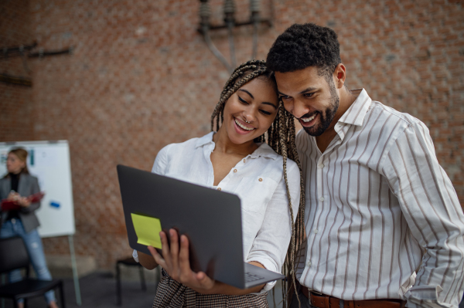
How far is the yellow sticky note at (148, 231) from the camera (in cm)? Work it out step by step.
Edges: (131, 213), (161, 248)
Real size ≈ 14.8 cm
Apparent size = √((161 - 131)² + (248 - 213)²) = 46 px
Focal length ≈ 320 px
Distance = focal length × real size / apparent size = 320 × 14.8 / 46 = 103.0 cm
